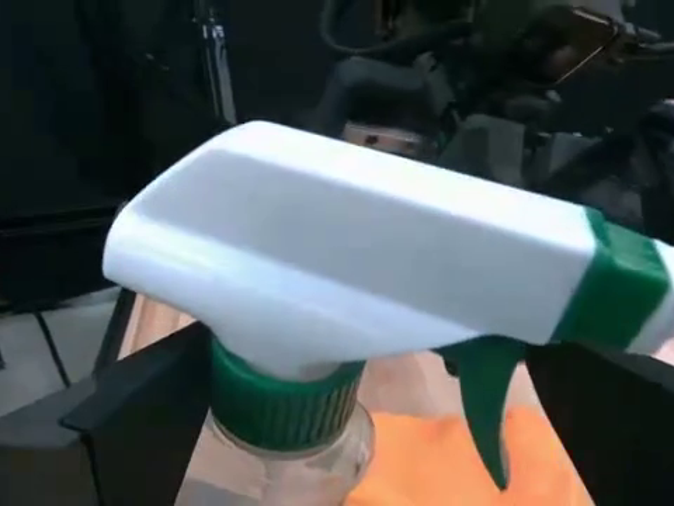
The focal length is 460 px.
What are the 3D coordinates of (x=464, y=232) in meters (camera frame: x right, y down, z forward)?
(0.020, -0.003, 0.073)

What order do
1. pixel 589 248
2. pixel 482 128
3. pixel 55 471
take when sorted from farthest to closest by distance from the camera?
pixel 482 128 → pixel 589 248 → pixel 55 471

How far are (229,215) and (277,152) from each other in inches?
0.55

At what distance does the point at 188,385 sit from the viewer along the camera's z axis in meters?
0.09

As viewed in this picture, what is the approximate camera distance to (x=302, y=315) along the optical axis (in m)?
0.08

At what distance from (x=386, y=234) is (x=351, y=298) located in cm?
1.3

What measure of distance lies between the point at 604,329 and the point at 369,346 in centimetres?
4.0

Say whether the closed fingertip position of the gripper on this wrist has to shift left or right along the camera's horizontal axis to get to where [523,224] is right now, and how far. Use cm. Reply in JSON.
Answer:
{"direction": "right", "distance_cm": 2.1}

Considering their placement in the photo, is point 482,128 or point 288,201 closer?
point 288,201

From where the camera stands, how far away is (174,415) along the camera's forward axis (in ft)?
0.27

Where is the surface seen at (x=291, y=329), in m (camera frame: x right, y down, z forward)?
(-0.008, 0.013, 0.079)

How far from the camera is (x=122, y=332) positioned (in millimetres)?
452

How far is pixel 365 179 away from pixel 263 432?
0.06m

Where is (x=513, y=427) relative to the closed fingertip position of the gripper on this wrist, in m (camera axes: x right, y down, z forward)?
(0.097, 0.086, 0.164)

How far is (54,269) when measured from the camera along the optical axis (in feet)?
2.08

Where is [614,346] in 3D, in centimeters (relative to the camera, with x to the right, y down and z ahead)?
(4.8, 1.6, 8.0)

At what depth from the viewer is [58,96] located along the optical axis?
53.3 cm

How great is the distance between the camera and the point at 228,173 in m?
0.08

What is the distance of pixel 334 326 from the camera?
79mm

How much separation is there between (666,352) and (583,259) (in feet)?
1.37

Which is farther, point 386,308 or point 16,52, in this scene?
point 16,52

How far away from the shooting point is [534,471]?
0.25 metres

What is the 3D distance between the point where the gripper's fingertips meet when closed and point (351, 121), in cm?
11.5

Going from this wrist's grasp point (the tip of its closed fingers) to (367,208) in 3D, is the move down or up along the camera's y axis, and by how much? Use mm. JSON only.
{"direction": "up", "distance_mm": 26}

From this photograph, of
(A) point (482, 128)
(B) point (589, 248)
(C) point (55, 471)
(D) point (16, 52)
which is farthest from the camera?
(D) point (16, 52)

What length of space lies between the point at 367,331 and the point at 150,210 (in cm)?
4.4

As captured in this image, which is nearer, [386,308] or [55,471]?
[55,471]
